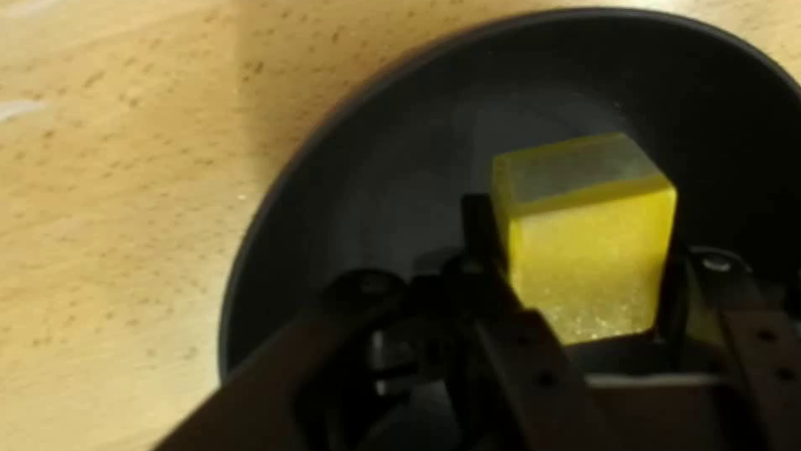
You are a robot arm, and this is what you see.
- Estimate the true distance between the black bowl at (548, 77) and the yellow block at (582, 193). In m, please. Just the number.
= 0.069
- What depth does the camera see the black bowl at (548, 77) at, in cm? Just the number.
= 18.9
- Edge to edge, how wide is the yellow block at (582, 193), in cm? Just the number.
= 3.6
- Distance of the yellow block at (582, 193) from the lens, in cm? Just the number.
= 13.1
